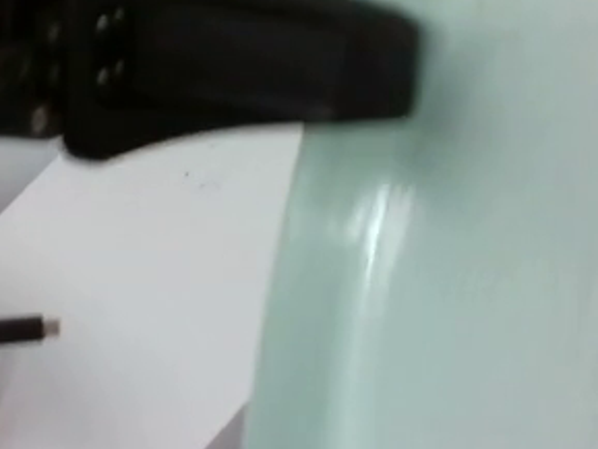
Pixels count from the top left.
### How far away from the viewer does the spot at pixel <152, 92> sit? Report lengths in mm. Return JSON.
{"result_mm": 247}

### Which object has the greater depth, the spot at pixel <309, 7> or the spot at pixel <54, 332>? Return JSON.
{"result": "spot at pixel <54, 332>"}

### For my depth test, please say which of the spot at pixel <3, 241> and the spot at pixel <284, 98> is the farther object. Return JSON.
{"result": "spot at pixel <3, 241>"}

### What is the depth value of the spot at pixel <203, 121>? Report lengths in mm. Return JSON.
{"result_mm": 252}

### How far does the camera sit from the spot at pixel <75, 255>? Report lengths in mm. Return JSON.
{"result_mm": 1103}

